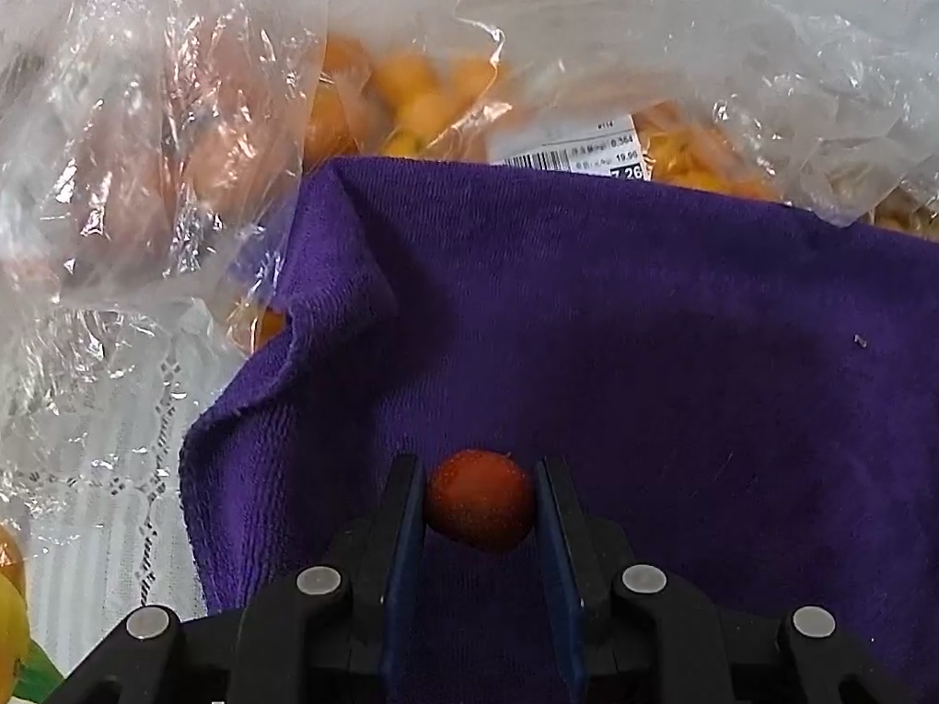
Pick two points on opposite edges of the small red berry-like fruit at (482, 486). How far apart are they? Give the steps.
Actual size ≈ 2.1 cm
Edges: (473, 548), (489, 450)
Size in pixels = √((489 − 473)² + (548 − 450)²) = 99 px
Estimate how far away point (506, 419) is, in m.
0.16
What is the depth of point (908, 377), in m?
0.20
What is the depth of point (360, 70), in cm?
20.6
